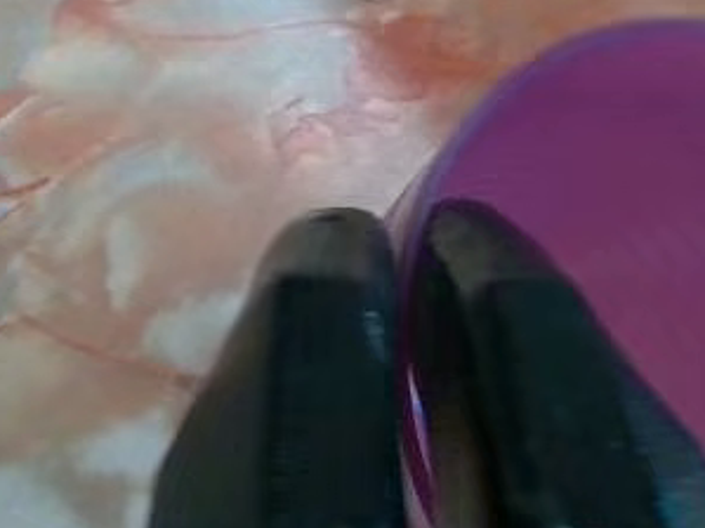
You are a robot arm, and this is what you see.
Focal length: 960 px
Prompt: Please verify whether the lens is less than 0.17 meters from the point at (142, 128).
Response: Nope.

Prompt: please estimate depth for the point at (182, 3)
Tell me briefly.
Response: Around 0.234 meters.

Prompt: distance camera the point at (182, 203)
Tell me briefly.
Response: Around 0.213 meters.

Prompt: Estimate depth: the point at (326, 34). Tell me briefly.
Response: Roughly 0.229 meters from the viewpoint.

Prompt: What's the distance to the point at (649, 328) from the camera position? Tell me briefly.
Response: Depth: 0.148 meters.

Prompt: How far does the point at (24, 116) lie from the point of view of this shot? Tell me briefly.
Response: Approximately 0.222 meters.

